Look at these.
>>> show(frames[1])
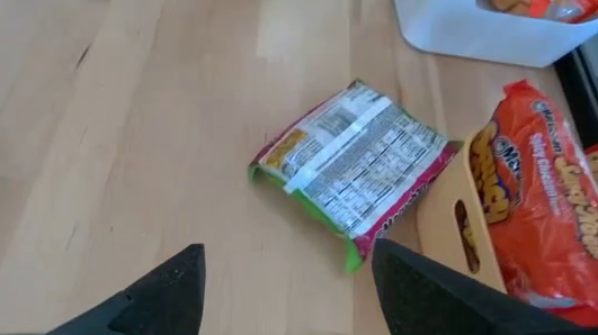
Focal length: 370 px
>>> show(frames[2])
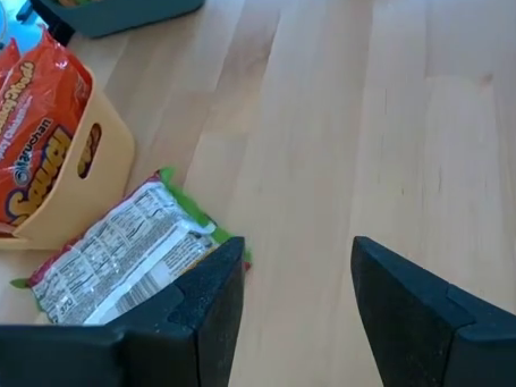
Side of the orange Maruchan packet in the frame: left.
